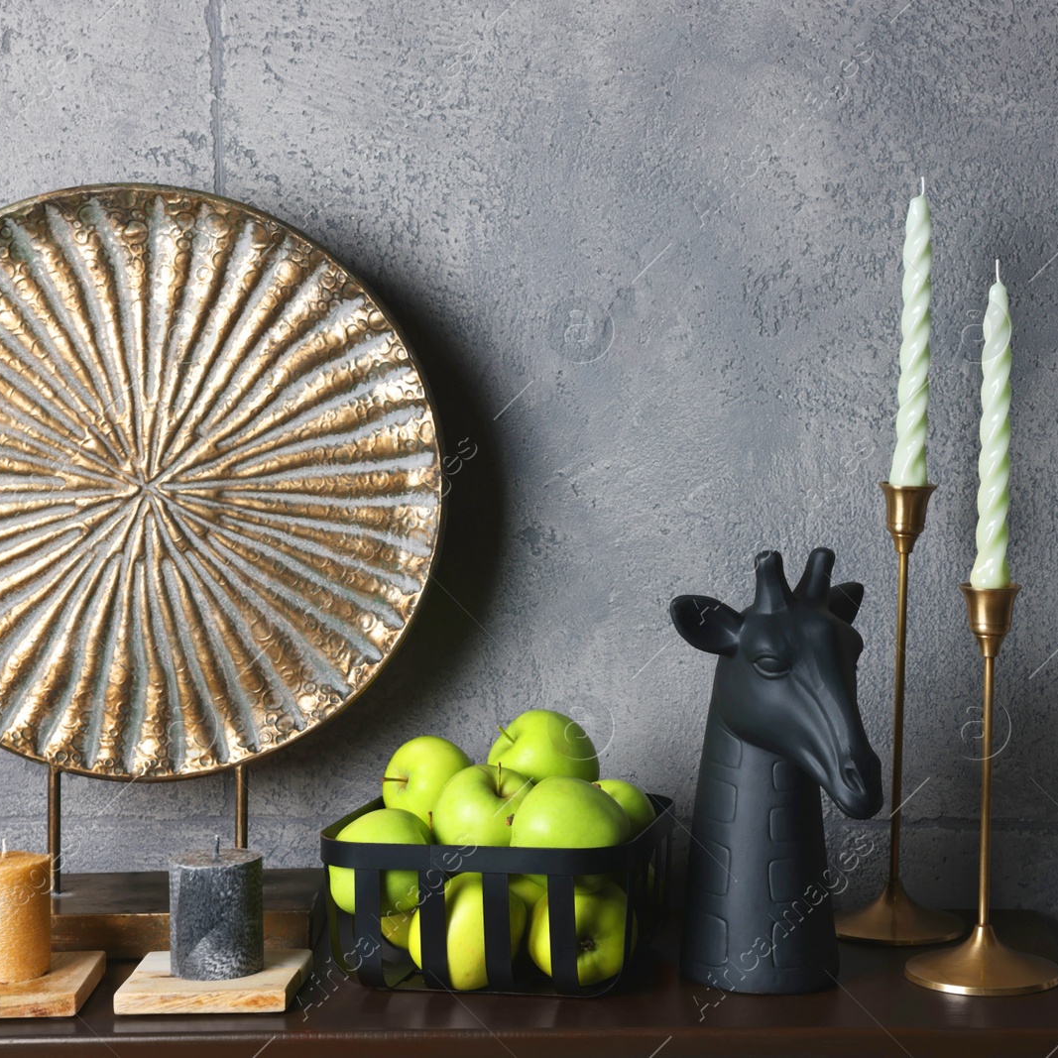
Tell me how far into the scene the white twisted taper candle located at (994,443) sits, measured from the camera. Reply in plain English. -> The white twisted taper candle located at (994,443) sits 131.6 cm from the camera.
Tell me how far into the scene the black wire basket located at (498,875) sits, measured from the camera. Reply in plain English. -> The black wire basket located at (498,875) sits 123.4 cm from the camera.
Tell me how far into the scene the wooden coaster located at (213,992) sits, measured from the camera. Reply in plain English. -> The wooden coaster located at (213,992) sits 124.3 cm from the camera.
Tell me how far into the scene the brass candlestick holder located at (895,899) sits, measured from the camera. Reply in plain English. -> The brass candlestick holder located at (895,899) sits 140.9 cm from the camera.
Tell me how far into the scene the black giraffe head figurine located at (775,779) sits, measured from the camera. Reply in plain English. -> The black giraffe head figurine located at (775,779) sits 128.0 cm from the camera.
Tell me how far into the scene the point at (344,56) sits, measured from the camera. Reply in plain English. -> The point at (344,56) sits 147.2 cm from the camera.
